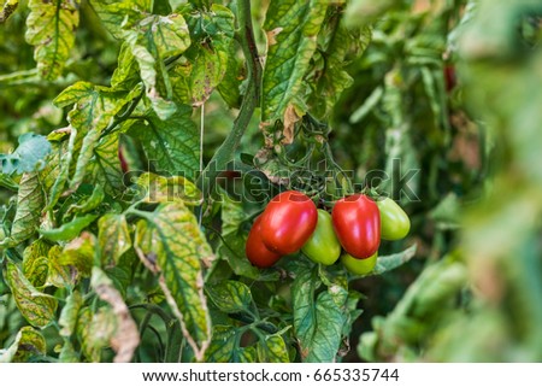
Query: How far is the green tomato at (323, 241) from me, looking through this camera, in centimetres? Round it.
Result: Approximately 118 cm.
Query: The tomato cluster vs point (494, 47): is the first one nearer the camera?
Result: no
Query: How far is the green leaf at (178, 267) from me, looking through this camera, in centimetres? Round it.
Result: 100 cm.
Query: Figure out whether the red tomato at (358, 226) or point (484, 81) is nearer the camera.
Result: Point (484, 81) is closer to the camera.
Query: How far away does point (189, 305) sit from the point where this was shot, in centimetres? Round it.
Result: 100 cm or so.
